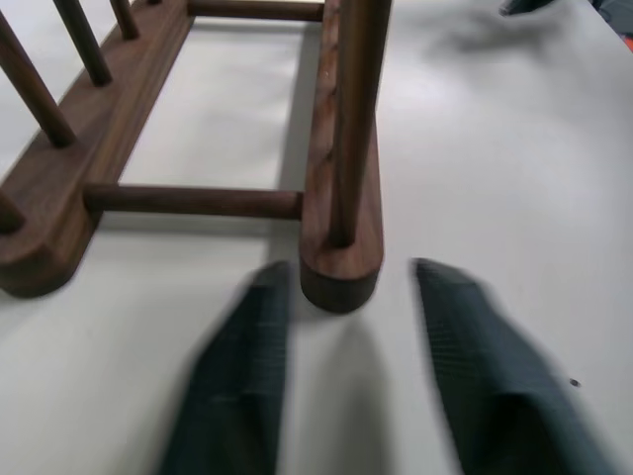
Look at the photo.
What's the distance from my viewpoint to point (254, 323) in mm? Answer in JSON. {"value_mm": 70}
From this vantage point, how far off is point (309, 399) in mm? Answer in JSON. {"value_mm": 95}
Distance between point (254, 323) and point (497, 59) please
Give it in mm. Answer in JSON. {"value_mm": 198}
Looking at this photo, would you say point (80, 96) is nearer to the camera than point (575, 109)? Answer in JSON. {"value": true}
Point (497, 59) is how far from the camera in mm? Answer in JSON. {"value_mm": 198}
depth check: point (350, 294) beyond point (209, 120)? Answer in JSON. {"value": false}
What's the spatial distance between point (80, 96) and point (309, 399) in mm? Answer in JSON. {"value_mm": 132}
